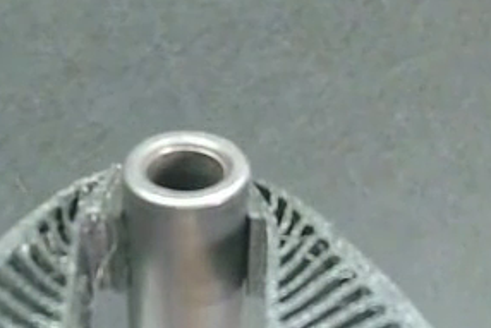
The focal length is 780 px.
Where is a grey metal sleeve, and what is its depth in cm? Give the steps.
Pixel: (184, 249)
Edge pixels: (127, 256), (246, 256)
Span in pixels = 246 - 127 = 119 px
Actual span ≈ 1.9 cm
Distance = focal length * actual span / span in pixels = 780 * 1.9 / 119 = 12.5 cm
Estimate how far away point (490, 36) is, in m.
0.30
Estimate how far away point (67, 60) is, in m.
0.23
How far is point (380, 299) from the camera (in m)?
0.10
